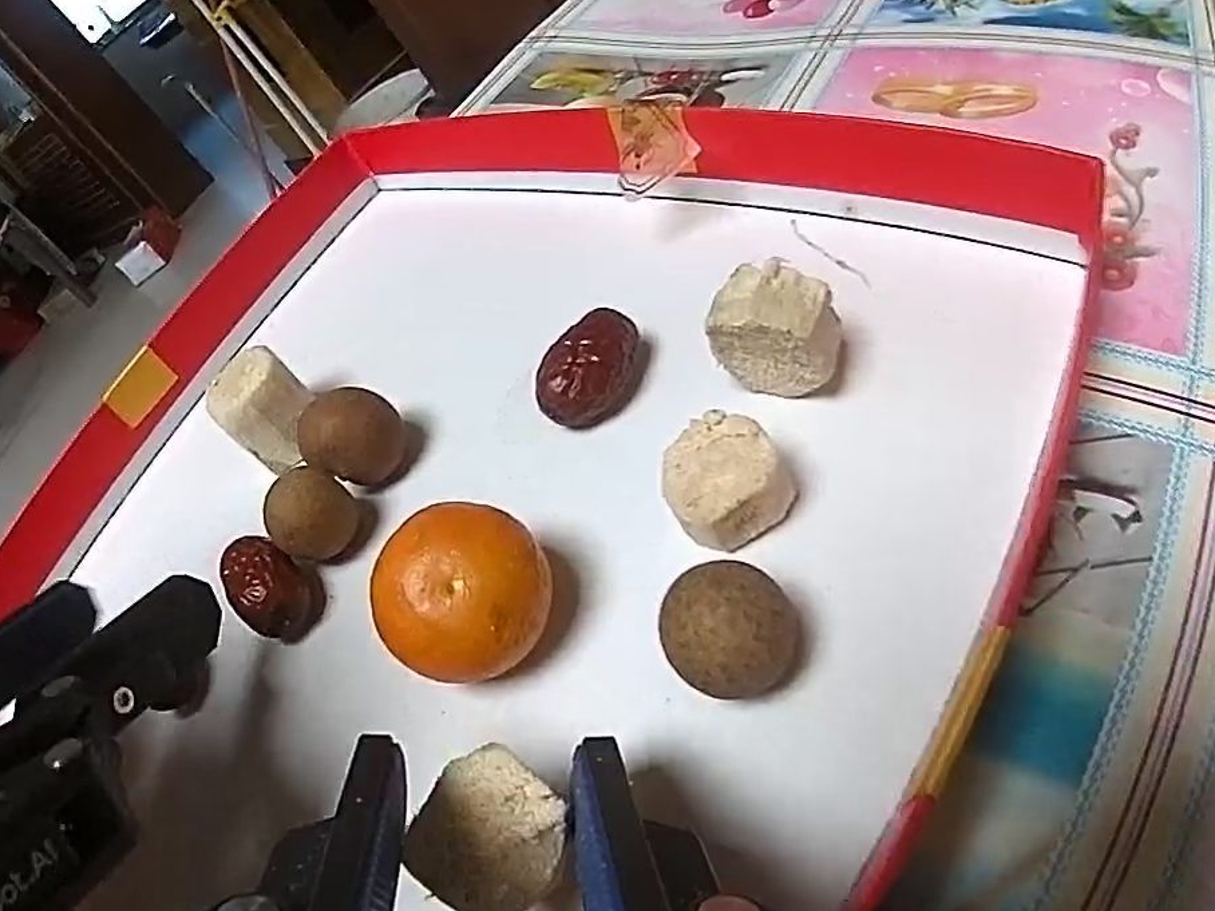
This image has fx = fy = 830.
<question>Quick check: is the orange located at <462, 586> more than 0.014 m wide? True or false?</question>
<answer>True.</answer>
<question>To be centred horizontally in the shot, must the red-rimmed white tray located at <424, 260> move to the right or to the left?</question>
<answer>right</answer>
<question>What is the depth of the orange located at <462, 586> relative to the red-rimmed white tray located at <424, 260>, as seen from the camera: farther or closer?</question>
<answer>closer</answer>
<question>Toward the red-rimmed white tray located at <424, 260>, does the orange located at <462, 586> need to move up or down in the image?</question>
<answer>up</answer>
